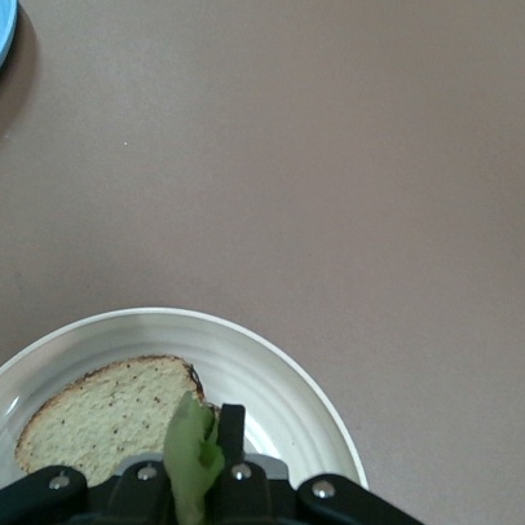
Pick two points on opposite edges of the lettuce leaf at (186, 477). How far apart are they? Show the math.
True size ≈ 1.1 cm
Edges: (168, 477), (216, 477)
Size in the image = 216 − 168 = 48 px
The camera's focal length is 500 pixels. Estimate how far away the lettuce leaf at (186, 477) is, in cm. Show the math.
Distance = focal length × true size ÷ size in the image = 500 × 1.1 ÷ 48 = 11.5 cm
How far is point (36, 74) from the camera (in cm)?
31.8
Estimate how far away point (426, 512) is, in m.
0.239
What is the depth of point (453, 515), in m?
0.239
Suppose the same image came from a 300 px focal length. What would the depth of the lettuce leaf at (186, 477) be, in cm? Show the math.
Distance = focal length × true size ÷ size in the image = 300 × 1.1 ÷ 48 = 6.9 cm
